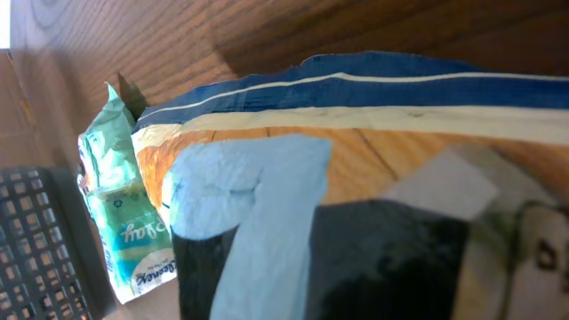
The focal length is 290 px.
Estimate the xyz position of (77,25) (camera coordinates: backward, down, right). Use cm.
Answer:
(-27.1, -12.7, -19.4)

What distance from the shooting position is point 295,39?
100 millimetres

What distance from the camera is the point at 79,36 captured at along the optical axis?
0.914 feet

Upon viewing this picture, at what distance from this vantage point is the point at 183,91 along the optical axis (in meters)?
0.16

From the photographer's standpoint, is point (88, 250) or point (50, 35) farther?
point (88, 250)

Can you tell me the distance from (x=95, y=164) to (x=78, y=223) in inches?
17.66

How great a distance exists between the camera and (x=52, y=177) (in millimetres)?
525

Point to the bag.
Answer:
[373,107]

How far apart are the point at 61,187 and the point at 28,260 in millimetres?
132

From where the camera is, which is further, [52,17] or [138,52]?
[52,17]

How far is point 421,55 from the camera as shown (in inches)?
2.90

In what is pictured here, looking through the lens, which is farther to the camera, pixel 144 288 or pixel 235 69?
pixel 144 288

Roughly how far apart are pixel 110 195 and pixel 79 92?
0.735 ft

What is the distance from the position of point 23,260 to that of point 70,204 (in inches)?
4.26

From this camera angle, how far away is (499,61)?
63 millimetres

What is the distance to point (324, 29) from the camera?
0.299 feet

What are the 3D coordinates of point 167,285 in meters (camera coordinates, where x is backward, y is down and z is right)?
(-0.289, 0.128, -0.115)

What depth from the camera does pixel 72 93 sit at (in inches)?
14.26
